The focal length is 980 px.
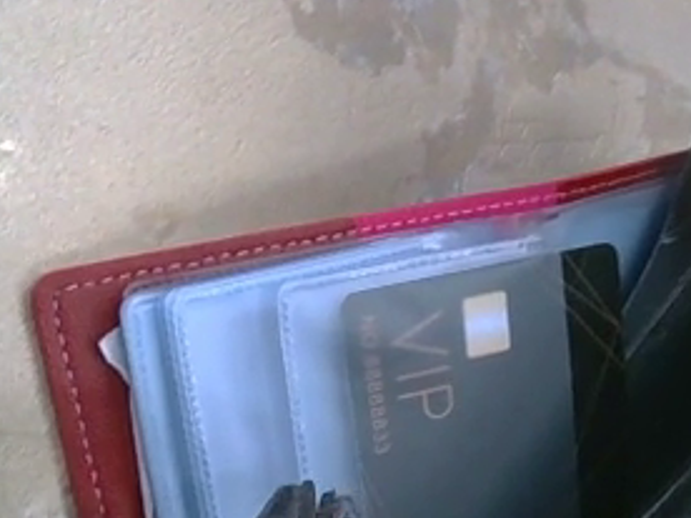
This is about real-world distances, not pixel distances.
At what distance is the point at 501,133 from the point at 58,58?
0.130 meters

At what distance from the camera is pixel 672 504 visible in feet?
0.500

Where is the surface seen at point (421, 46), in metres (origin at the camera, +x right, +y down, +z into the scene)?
(0.018, -0.050, 0.237)

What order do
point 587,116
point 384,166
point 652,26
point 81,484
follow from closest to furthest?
point 81,484
point 384,166
point 587,116
point 652,26

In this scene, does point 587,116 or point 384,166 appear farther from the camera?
point 587,116

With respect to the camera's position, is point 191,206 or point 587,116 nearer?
point 191,206

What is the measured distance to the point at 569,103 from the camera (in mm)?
287

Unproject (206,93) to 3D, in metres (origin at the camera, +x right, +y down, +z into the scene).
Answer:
(-0.026, -0.031, 0.187)

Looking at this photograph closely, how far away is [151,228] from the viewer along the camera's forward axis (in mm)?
176

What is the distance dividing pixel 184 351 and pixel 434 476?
0.165ft

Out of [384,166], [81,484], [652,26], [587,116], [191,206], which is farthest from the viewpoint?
[652,26]

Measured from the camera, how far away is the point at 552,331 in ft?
0.588

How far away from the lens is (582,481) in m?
0.184

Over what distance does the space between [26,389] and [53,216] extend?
0.028 meters

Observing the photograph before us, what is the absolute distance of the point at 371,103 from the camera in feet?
0.729

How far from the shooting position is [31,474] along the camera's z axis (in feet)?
0.512

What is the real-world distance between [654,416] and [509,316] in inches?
1.48

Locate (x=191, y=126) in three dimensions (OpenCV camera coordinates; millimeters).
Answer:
(-28, -24, 184)

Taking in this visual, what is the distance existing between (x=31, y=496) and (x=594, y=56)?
0.708ft

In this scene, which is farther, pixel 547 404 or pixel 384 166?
pixel 384 166

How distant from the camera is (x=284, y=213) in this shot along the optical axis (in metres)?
0.201

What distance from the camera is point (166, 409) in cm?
16.1

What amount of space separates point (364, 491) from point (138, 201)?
0.213 ft
